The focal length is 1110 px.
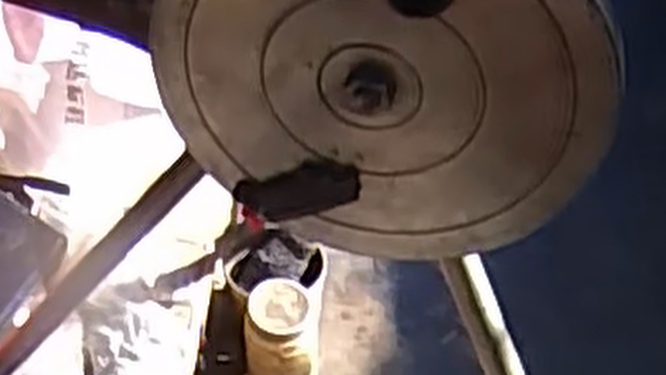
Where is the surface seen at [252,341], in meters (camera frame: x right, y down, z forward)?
(-0.055, 0.103, 0.751)

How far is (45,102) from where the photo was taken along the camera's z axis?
2.752 feet

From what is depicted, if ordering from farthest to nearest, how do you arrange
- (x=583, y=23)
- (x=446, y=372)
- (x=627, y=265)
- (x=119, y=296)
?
1. (x=627, y=265)
2. (x=446, y=372)
3. (x=119, y=296)
4. (x=583, y=23)

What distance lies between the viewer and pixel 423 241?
1.477ft

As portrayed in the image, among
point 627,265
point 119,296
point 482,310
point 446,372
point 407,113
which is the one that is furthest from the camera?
point 627,265

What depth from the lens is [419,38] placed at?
38.8 cm

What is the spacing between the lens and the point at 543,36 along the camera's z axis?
0.376 m

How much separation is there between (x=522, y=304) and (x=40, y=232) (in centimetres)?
36.8

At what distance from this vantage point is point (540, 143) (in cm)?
40.6

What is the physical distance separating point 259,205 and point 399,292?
42.7 cm

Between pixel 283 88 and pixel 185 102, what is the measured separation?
4.1 cm

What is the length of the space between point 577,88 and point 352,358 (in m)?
0.473

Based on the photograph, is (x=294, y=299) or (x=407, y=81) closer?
(x=407, y=81)

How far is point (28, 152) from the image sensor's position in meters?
0.844

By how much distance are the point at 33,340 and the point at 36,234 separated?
0.528 feet

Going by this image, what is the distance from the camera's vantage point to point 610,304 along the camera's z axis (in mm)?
904

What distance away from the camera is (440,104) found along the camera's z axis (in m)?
0.405

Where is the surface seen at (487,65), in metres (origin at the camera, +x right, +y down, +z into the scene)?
(0.052, -0.042, 0.390)

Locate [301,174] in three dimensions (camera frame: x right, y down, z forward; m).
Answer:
(-0.013, -0.005, 0.443)

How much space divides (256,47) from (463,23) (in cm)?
7.5

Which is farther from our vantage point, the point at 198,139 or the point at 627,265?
the point at 627,265

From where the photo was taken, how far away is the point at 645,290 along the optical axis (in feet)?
3.059

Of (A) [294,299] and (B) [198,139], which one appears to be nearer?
(B) [198,139]
